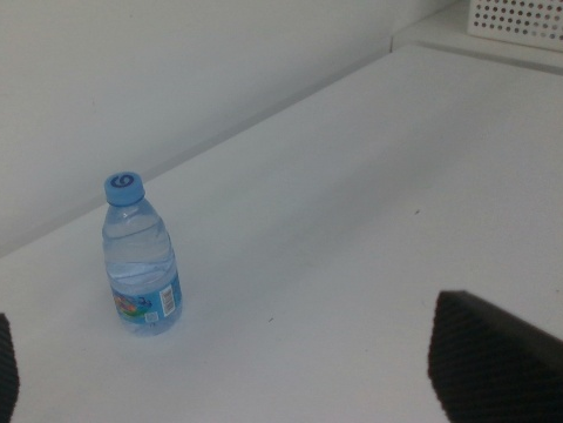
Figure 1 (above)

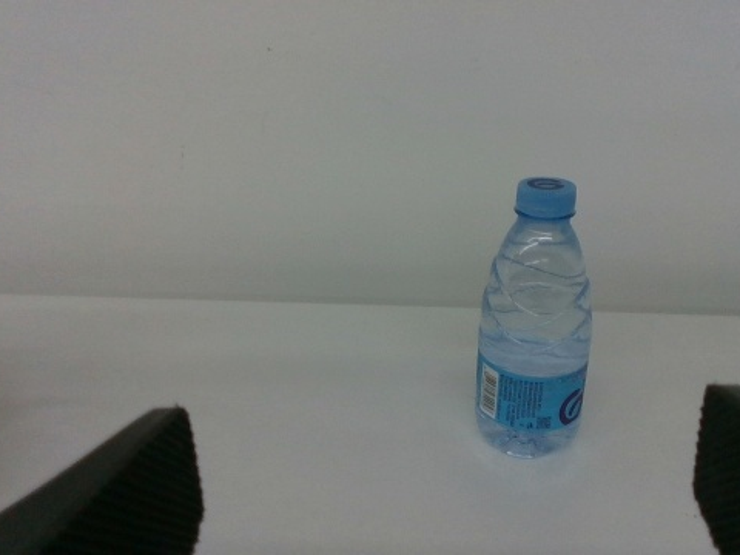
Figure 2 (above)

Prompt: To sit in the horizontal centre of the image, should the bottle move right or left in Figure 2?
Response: left

